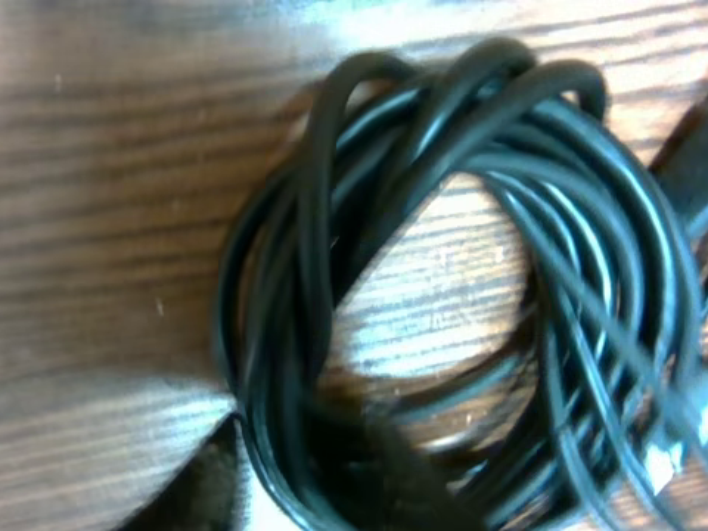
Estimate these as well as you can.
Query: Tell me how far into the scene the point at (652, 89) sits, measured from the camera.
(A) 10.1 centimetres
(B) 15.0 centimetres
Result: A
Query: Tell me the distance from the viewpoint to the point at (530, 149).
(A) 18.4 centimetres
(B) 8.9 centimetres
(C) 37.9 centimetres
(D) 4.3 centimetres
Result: B
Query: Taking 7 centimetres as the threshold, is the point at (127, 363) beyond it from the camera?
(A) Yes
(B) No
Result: A
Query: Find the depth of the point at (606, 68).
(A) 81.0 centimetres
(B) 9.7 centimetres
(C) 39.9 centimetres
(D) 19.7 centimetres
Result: B
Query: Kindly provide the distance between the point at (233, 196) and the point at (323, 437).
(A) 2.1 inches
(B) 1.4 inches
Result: A
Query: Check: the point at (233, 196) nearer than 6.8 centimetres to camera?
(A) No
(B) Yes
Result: A
